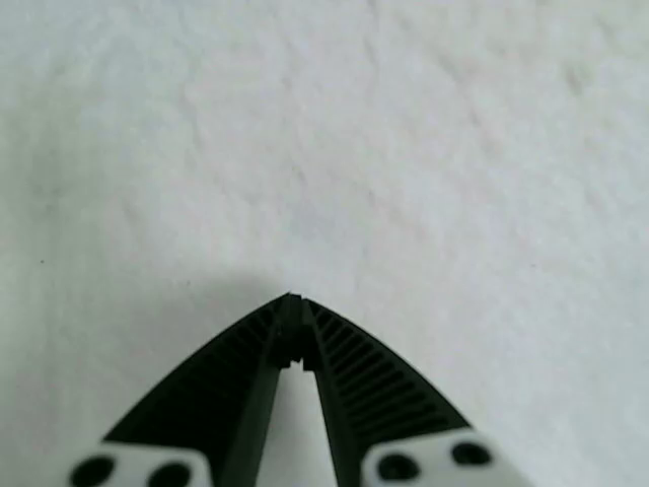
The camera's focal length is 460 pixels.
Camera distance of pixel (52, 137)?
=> approx. 15.9 cm
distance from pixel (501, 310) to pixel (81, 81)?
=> approx. 15.9 cm
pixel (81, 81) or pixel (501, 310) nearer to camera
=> pixel (501, 310)
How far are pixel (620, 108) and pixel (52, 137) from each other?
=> approx. 18.5 cm
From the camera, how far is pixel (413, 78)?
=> approx. 14.8 cm
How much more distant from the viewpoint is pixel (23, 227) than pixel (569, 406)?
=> approx. 2.5 cm
